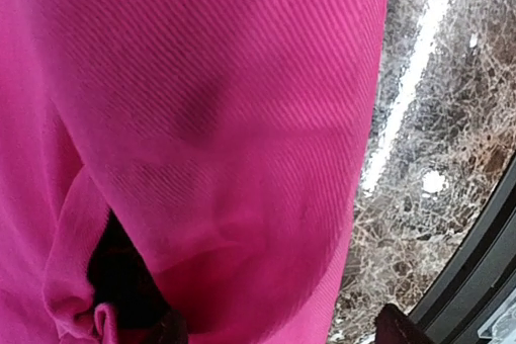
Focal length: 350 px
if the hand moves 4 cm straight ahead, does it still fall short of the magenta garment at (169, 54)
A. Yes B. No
B
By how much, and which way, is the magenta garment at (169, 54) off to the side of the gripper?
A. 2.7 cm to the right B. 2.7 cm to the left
B
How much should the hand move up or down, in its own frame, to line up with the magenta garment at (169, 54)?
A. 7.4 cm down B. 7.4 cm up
B
